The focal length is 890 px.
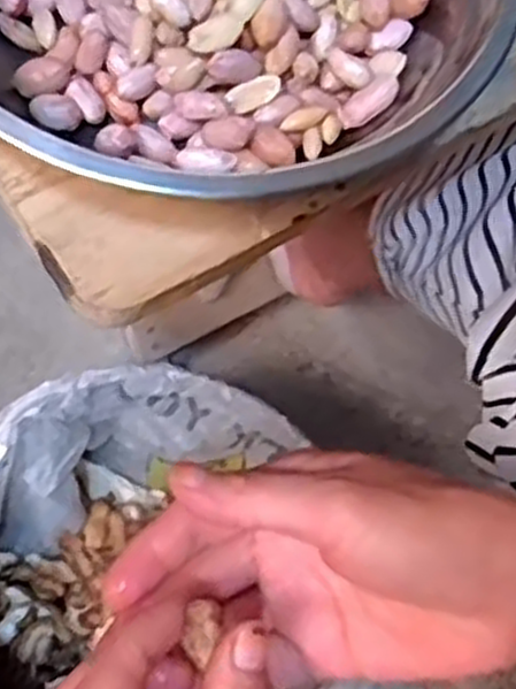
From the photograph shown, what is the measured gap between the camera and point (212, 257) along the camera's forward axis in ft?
0.948

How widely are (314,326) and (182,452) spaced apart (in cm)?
29.9

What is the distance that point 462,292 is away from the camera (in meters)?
0.482

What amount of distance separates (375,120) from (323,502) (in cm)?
12.4

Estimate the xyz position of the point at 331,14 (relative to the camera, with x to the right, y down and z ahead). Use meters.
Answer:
(0.025, -0.114, 0.302)

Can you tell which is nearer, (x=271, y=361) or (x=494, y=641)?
(x=494, y=641)

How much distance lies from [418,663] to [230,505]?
80 millimetres

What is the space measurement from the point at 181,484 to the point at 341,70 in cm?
14.7

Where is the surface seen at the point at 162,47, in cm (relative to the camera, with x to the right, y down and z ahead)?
(-3.1, -9.8, 28.5)

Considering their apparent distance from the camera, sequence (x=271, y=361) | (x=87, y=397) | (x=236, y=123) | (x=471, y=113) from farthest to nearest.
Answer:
(x=271, y=361) → (x=87, y=397) → (x=471, y=113) → (x=236, y=123)

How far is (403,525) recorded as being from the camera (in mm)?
290

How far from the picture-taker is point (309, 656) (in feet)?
1.050

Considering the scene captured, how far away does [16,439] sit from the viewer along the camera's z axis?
0.541 metres

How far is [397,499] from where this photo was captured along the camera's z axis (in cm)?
29.2

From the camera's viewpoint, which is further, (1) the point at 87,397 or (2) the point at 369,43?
(1) the point at 87,397

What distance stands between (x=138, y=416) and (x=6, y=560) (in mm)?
143

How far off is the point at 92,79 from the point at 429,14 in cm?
11.9

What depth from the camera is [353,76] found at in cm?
28.7

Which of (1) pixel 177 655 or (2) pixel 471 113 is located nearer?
(1) pixel 177 655

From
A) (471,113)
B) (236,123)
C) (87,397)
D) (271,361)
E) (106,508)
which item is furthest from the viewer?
(271,361)

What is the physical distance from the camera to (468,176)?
0.460 m

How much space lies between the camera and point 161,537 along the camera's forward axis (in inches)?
12.66

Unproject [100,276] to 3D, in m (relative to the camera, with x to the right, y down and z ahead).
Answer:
(-0.051, -0.022, 0.282)
